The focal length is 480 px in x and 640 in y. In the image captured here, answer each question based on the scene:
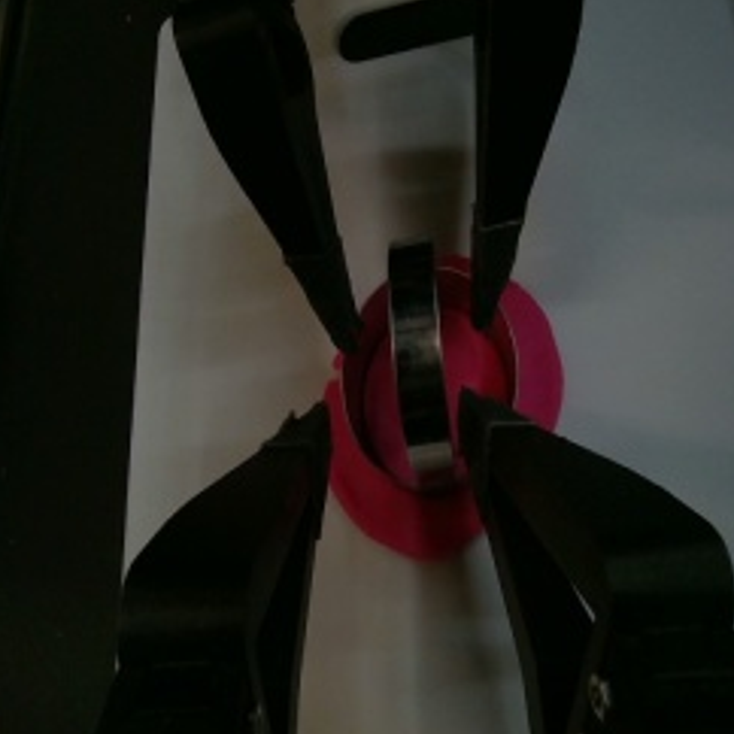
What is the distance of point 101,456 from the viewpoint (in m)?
0.192

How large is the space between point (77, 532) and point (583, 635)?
184mm

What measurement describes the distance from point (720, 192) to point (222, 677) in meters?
0.196

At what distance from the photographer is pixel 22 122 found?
8.92 inches

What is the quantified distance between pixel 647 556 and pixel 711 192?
0.144 metres

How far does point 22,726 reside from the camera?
17.9 cm

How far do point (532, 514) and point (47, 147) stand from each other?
0.244m

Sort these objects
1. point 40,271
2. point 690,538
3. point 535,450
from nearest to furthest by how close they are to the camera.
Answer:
point 690,538 → point 535,450 → point 40,271

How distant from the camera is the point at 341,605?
16.7 centimetres

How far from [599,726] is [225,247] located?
17.5 centimetres

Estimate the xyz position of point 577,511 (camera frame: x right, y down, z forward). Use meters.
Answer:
(0.036, 0.019, 0.081)

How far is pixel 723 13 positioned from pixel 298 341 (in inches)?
7.36

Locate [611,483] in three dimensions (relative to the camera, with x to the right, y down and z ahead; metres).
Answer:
(0.046, 0.016, 0.088)

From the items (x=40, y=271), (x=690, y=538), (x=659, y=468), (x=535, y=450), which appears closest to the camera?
(x=690, y=538)

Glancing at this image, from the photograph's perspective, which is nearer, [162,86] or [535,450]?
[535,450]

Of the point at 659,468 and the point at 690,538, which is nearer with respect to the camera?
the point at 690,538

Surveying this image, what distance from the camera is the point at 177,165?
0.682 ft

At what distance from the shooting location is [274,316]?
0.189 meters

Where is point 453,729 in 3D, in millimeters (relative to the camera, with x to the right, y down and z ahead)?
(29, 90, 155)

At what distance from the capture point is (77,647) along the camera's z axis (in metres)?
0.180

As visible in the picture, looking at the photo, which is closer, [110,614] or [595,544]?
[595,544]

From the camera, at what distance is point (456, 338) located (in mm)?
172

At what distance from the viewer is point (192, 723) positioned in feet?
0.214
